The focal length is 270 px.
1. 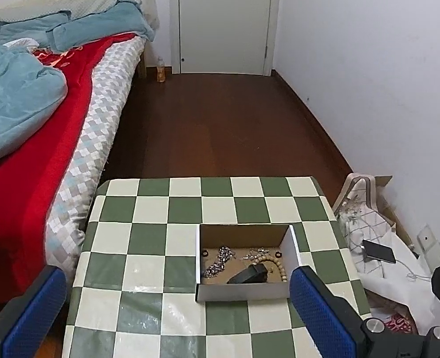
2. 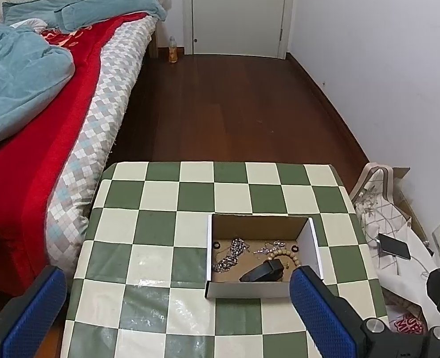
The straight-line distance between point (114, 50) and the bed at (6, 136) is 72.1 centimeters.
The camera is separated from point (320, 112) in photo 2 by 174.7 centimeters.
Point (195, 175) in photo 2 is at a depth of 60.6 centimeters.
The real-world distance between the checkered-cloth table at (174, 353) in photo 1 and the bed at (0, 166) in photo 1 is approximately 63.7 centimeters.
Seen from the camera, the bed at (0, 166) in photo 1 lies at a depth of 55.4 centimeters.
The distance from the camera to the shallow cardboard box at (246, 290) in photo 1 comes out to 42.6 centimeters.
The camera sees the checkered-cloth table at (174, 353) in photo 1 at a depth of 36.9 centimeters.
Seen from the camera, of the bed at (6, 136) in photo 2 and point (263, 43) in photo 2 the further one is point (263, 43) in photo 2.
